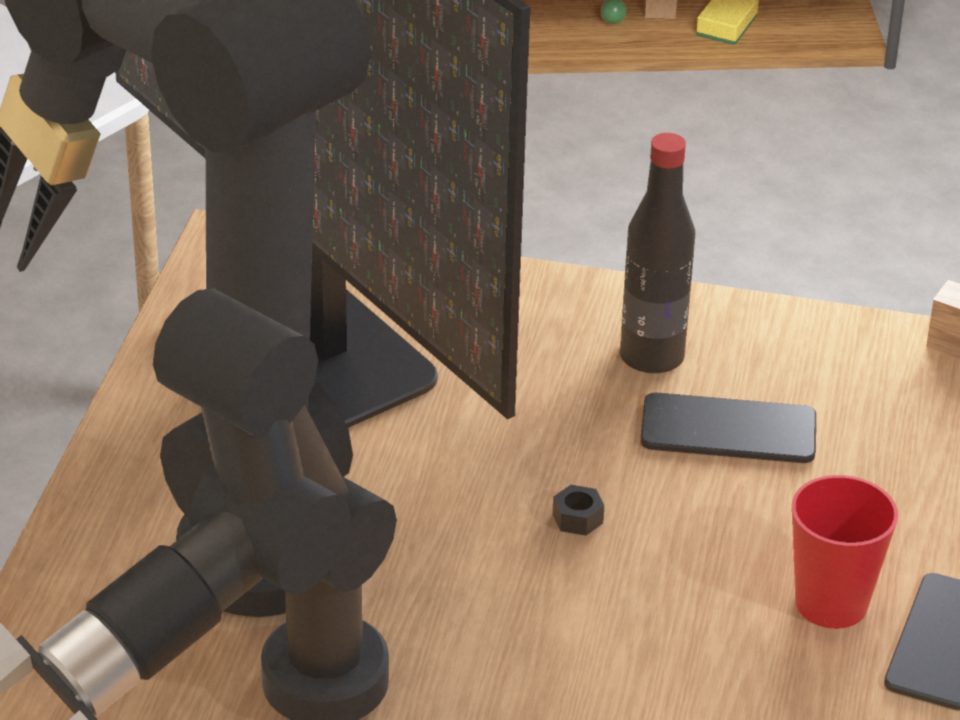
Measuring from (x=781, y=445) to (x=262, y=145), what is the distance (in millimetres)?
647

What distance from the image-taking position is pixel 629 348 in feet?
7.841

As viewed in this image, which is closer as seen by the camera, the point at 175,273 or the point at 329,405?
the point at 329,405

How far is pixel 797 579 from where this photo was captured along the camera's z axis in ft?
6.990

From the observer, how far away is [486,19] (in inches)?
76.06

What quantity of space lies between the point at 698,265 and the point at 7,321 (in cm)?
93.0

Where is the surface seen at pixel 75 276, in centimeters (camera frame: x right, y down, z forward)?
(-54.3, -11.2, 354.9)

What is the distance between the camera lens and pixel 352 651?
2.030 meters

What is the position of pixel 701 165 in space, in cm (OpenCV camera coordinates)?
(31.8, -27.9, 378.8)

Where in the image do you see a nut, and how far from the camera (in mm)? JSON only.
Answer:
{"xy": [576, 502], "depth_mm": 2241}

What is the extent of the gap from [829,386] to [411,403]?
0.378m

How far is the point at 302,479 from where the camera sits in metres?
1.816

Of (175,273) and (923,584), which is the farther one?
(175,273)

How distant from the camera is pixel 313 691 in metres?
2.022

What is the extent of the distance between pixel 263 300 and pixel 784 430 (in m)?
0.571

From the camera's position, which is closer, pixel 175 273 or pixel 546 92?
pixel 175 273

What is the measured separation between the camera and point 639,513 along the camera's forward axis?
7.361ft

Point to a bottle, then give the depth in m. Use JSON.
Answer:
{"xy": [659, 265], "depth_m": 2.319}

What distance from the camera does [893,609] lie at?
2.157 metres
